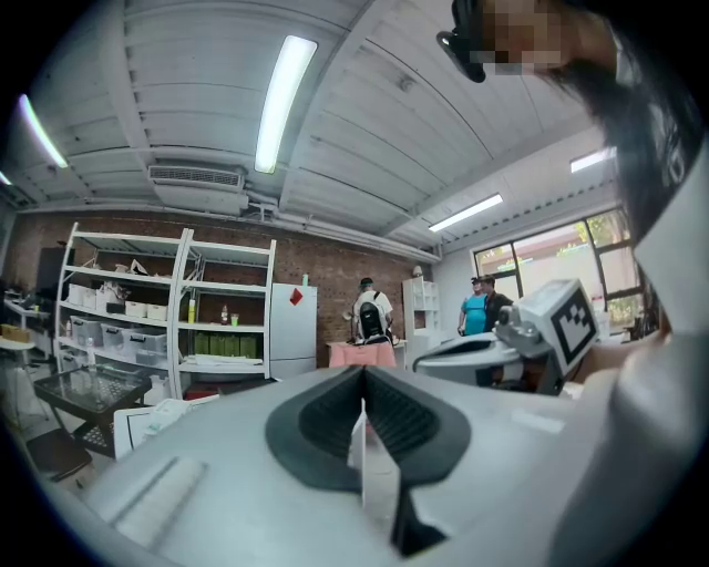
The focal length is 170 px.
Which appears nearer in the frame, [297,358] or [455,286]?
[297,358]

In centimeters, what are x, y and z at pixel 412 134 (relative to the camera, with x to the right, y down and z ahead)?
(57.1, -157.7, 137.5)

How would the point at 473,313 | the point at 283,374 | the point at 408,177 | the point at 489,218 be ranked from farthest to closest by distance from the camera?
1. the point at 489,218
2. the point at 473,313
3. the point at 408,177
4. the point at 283,374

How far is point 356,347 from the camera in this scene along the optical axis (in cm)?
180.1

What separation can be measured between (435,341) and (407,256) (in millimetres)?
2033

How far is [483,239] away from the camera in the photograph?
326.6cm

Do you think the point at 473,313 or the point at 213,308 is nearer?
the point at 213,308

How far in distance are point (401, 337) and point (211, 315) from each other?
3437 mm

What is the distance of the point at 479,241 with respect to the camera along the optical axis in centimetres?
336.6

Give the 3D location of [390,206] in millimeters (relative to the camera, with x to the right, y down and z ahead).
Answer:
(491, -1184, 2418)

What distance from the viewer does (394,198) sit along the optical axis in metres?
2.444

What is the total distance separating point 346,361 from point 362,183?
228.5cm

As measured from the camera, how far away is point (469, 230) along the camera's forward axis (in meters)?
3.385

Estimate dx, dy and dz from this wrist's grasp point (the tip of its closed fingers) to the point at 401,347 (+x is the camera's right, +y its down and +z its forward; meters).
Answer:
(0.866, 1.256, 3.109)

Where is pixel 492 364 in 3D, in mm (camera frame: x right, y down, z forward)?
(111, 68, 109)

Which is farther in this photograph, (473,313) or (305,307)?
(473,313)

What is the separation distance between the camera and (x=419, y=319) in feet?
12.117

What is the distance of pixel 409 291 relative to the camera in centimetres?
348.0

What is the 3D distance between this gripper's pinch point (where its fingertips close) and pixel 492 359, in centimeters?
10.7

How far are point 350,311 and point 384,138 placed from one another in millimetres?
2585

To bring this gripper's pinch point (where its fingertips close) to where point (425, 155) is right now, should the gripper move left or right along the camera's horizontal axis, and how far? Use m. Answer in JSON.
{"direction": "right", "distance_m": 0.794}

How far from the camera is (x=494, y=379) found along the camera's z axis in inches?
4.21

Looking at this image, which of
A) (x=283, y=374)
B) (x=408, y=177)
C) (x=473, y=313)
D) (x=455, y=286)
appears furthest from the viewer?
(x=455, y=286)

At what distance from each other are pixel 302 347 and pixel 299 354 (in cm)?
9.8

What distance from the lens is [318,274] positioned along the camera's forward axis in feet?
9.056

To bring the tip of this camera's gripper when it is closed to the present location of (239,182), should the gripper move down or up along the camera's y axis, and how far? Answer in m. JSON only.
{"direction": "up", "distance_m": 1.282}

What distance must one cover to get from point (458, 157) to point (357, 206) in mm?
1651
